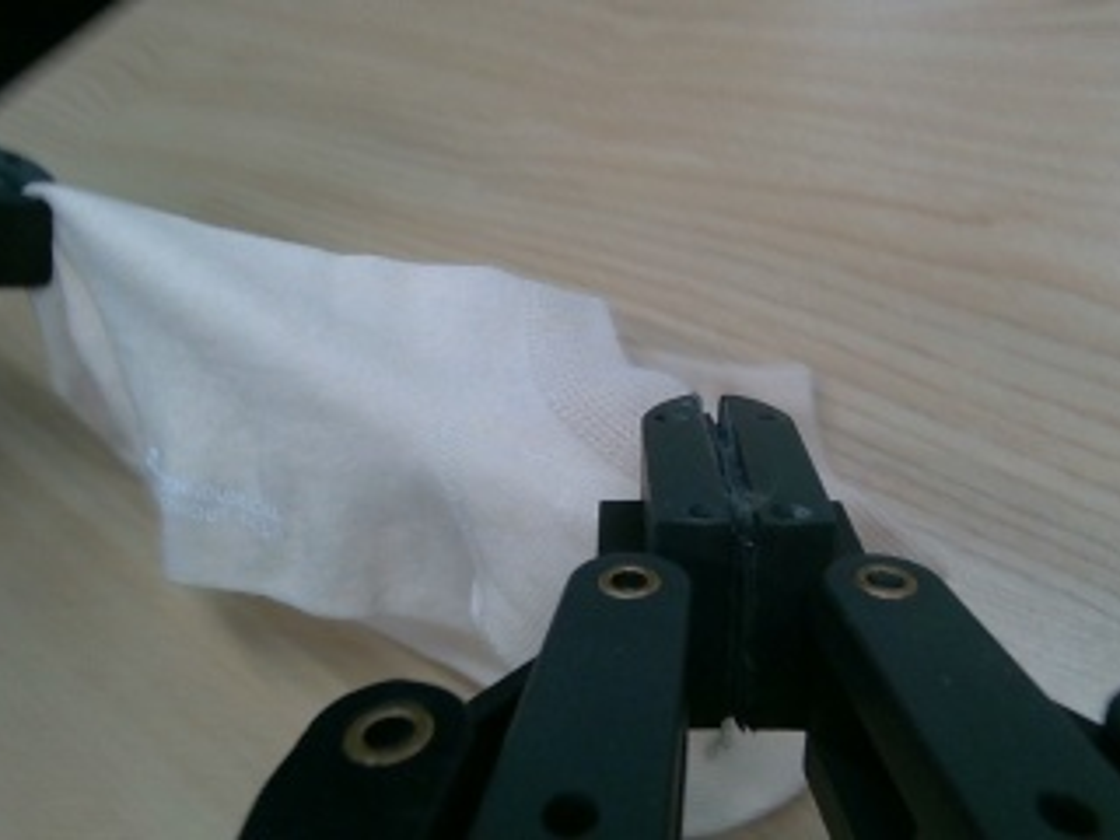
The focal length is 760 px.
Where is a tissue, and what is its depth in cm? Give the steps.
Position in the image: (344, 474)
Edge pixels: (339, 619), (439, 269)
Apparent size = √((439 − 339)² + (619 − 269)²) = 364 px
Physical size ≈ 7.3 cm
Distance from the camera = focal length × physical size / apparent size = 760 × 7.3 / 364 = 15.2 cm
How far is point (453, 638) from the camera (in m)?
0.15
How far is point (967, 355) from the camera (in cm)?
16.8
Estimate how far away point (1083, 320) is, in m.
0.17
